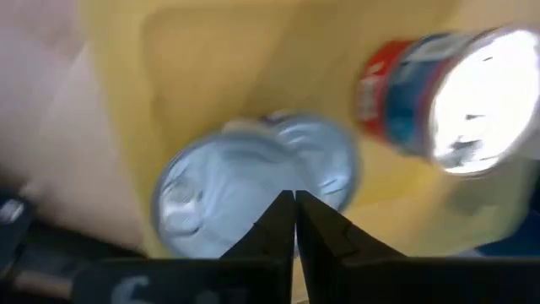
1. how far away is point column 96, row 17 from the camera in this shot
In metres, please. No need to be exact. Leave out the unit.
0.15
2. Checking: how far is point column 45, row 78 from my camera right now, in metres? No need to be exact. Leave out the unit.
0.15
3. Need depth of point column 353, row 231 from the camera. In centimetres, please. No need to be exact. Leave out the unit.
7
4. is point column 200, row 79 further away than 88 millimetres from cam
Yes.
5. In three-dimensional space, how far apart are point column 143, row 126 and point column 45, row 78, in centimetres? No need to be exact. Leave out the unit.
6
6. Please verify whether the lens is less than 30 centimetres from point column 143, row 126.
Yes.
